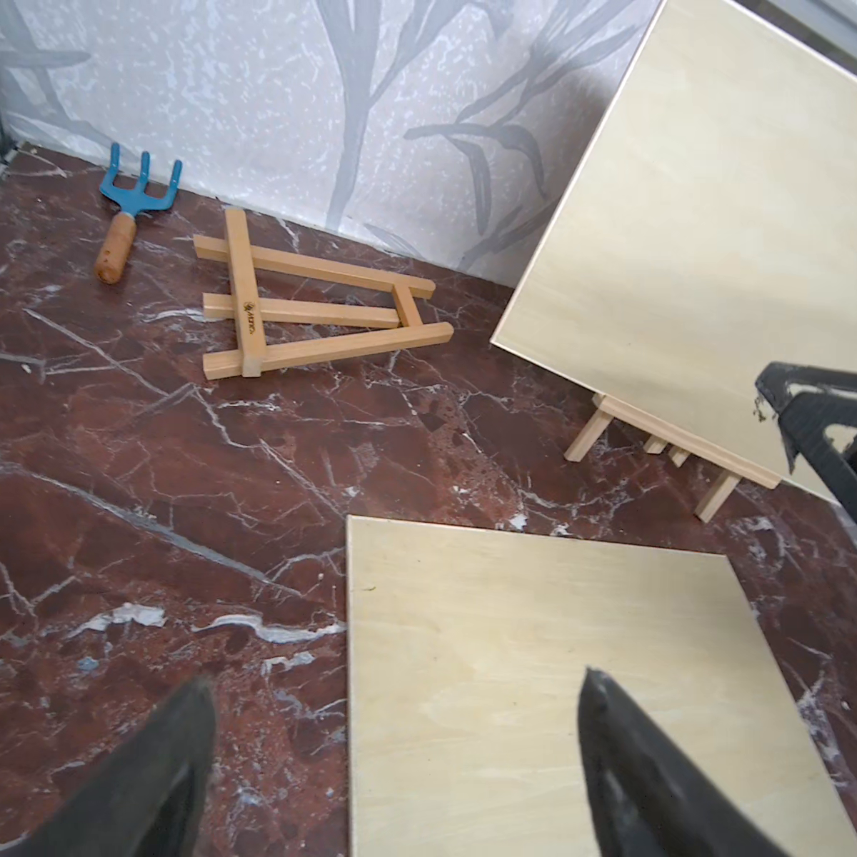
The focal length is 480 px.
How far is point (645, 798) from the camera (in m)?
0.069
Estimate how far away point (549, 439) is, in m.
0.564
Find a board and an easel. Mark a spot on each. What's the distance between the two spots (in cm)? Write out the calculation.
Board: at (775, 221), depth ≈ 42.7 cm
Easel: at (404, 331), depth ≈ 53.1 cm
Gap in the image plane ≈ 33.6 cm
Depth gap = 53.1 - 42.7 = 10.4 cm
Total distance = √(gap in the image plane² + depth gap²) = √(33.6² + 10.4²) = 35.2 cm
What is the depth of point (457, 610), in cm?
39.7
